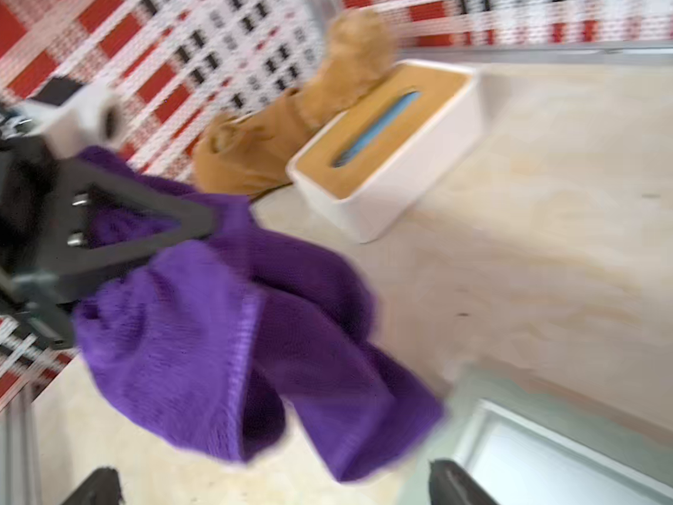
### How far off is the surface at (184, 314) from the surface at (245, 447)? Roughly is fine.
2 inches

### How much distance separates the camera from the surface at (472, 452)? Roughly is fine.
11 inches

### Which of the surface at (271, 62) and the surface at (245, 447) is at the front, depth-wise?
the surface at (245, 447)

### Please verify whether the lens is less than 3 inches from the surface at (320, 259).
no

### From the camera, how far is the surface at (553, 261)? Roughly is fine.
13 inches

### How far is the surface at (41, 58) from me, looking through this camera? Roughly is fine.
18 inches

